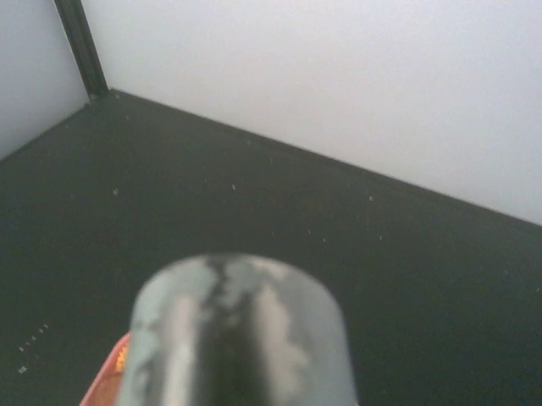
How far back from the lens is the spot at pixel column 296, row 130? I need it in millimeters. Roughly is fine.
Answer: 549 millimeters
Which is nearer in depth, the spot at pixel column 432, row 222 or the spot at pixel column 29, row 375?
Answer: the spot at pixel column 29, row 375
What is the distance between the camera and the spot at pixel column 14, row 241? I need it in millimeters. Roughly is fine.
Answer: 403 millimeters
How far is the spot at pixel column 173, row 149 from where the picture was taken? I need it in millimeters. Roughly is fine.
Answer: 532 millimeters
